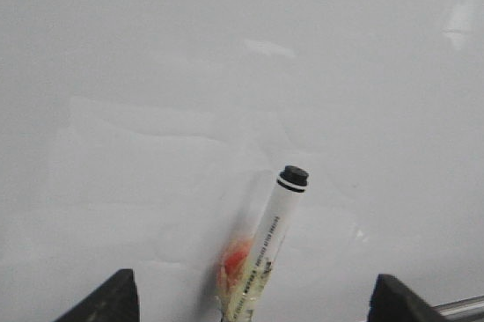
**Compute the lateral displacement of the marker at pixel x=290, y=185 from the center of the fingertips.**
0.7 inches right.

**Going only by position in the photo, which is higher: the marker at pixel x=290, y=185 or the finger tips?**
The marker at pixel x=290, y=185.

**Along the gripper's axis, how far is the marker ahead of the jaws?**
3.7 inches.

